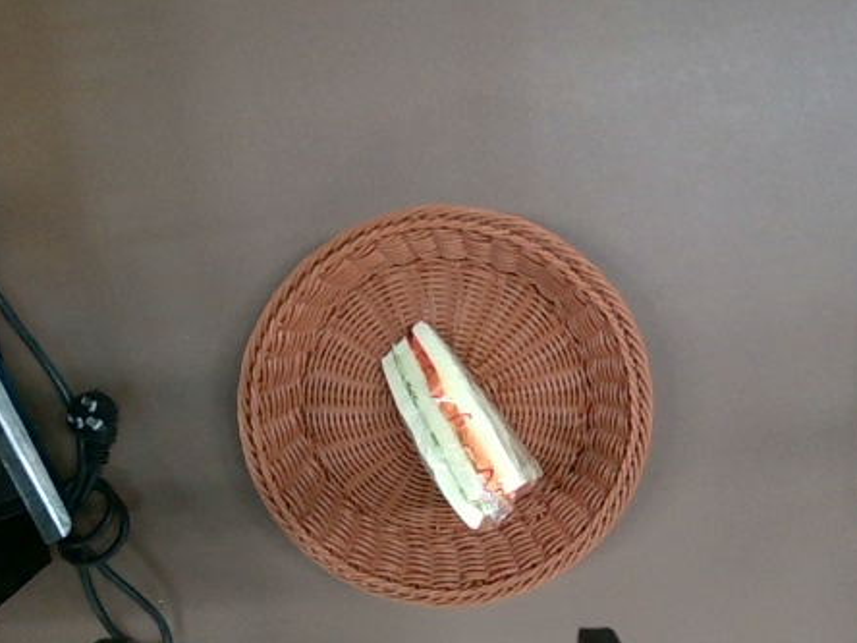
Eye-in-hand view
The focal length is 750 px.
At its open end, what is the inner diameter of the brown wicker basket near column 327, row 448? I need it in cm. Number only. 27.5
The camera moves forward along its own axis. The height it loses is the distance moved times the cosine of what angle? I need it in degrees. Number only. 9
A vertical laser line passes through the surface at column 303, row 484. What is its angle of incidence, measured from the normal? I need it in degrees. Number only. 57
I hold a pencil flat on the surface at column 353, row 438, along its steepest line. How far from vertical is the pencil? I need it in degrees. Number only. 88
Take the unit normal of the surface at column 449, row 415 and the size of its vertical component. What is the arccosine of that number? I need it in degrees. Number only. 43
